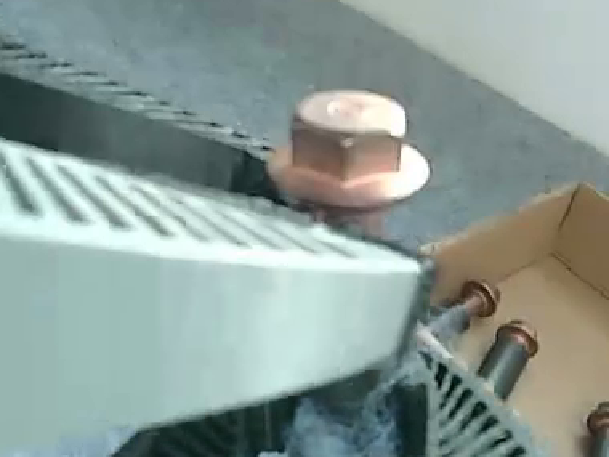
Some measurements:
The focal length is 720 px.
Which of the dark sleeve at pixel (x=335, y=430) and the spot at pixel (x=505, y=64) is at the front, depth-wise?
dark sleeve at pixel (x=335, y=430)
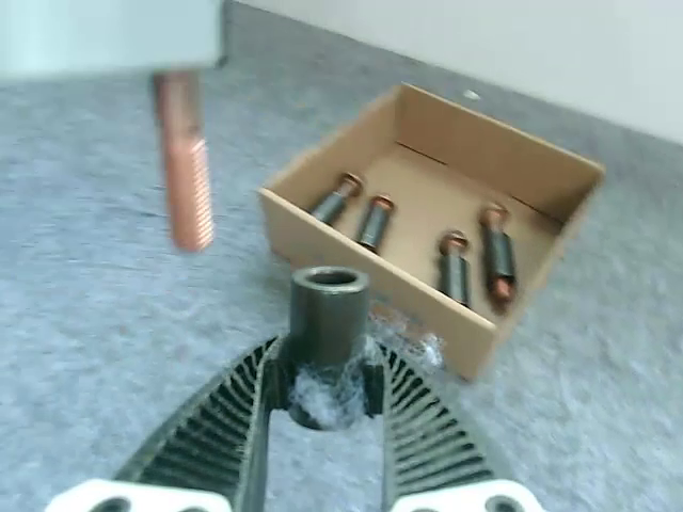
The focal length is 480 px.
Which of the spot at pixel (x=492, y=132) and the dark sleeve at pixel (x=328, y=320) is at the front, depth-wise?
dark sleeve at pixel (x=328, y=320)
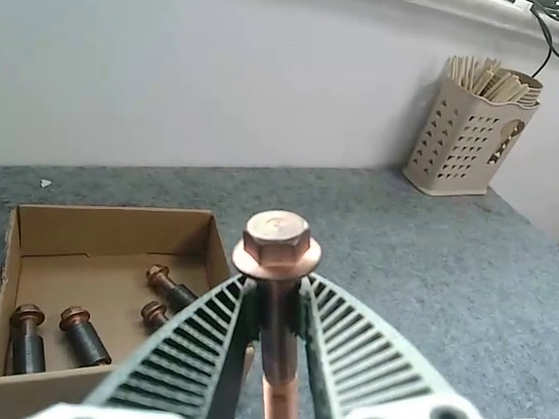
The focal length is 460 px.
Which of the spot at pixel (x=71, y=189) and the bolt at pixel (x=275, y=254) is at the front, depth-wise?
bolt at pixel (x=275, y=254)
